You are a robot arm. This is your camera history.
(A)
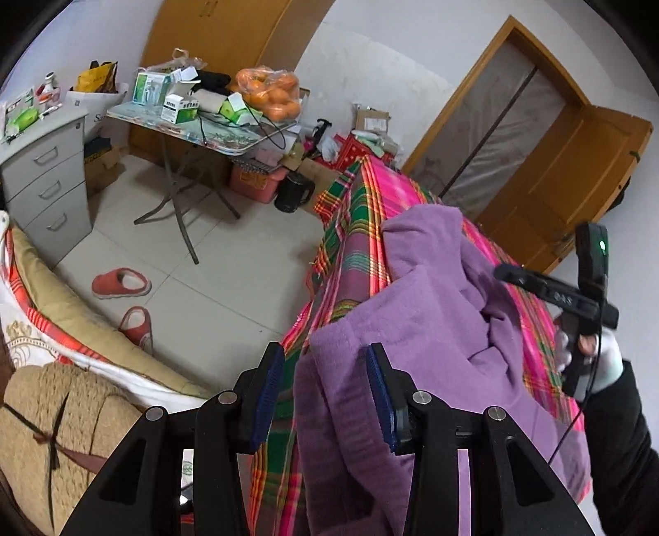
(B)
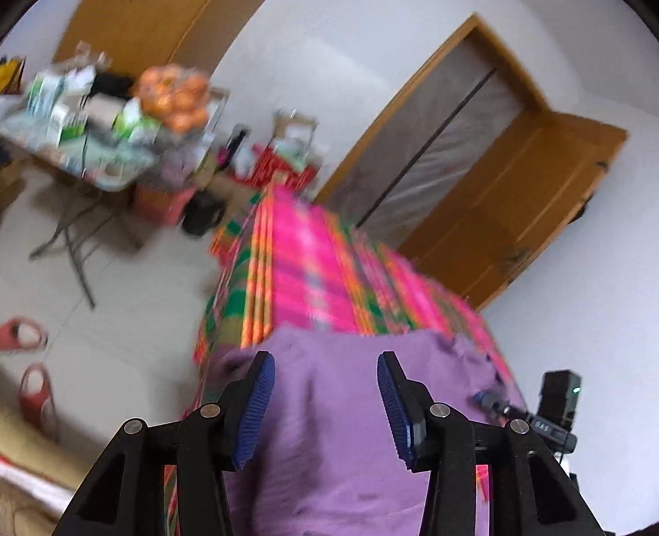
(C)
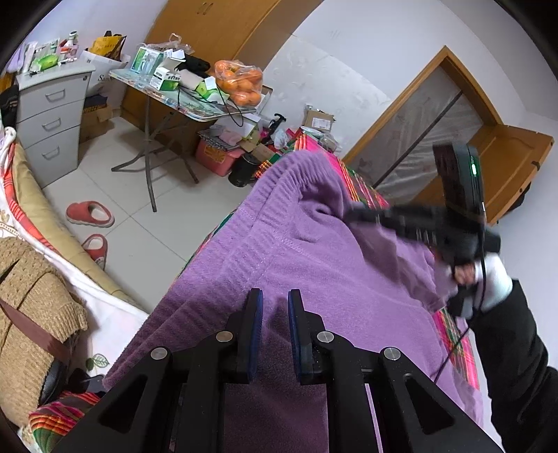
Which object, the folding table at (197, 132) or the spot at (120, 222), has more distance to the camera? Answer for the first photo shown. The spot at (120, 222)
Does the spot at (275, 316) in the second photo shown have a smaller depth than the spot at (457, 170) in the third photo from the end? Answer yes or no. Yes
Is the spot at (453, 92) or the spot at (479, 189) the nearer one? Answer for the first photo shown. The spot at (453, 92)
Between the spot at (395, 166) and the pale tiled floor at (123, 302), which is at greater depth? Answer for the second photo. The spot at (395, 166)
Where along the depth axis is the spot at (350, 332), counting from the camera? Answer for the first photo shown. ~5.4 in
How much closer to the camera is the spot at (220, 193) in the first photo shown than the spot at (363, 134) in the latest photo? 8.8 in
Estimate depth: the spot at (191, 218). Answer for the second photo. ~49.2 in
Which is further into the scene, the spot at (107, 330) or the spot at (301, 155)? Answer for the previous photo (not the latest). The spot at (301, 155)
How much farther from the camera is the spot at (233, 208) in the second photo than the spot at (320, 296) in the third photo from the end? 42.0 in
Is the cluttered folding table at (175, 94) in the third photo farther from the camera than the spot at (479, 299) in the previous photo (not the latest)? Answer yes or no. No
